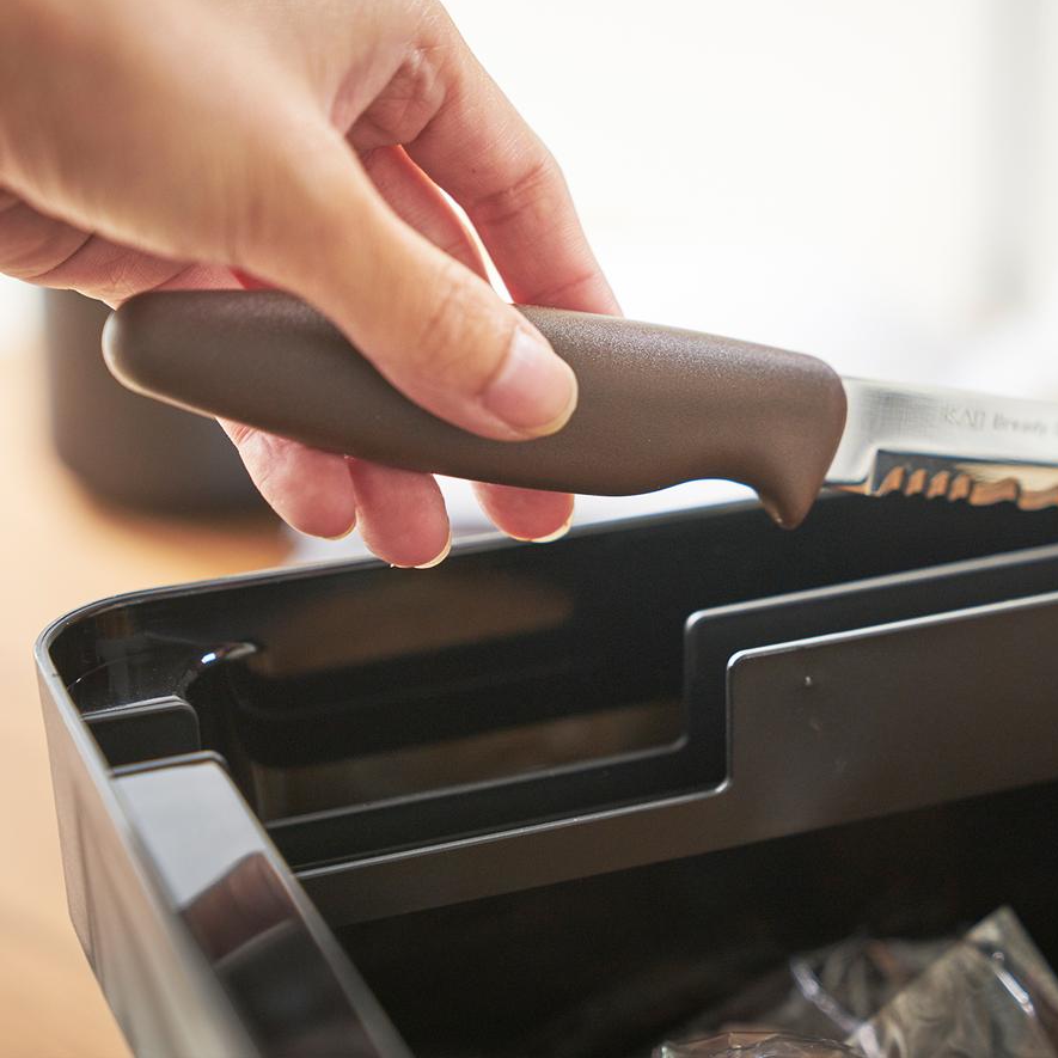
Verify: width of the brown knife handle seen at 594,452 > 6.3 cm? Write 1 for yes and 0 for no.
0
Check the length of the brown knife handle seen at 594,452. Answer in centimeters. Reply in plain English.
Best guess, 12.2 cm.
Need depth of the brown knife handle seen at 594,452 from the camera. Answer in centimeters. Reply in plain English.
The brown knife handle seen at 594,452 sits about 32.7 cm away.
